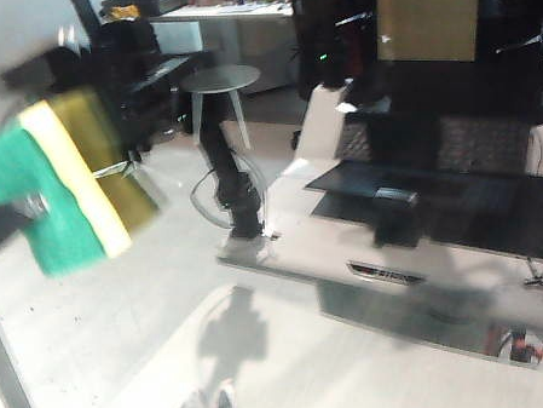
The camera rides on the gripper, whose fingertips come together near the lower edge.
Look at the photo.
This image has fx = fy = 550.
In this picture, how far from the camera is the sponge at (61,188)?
It's 0.366 metres away.
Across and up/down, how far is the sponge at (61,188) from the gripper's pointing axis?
Shift 0.131 metres to the left and 0.116 metres down.
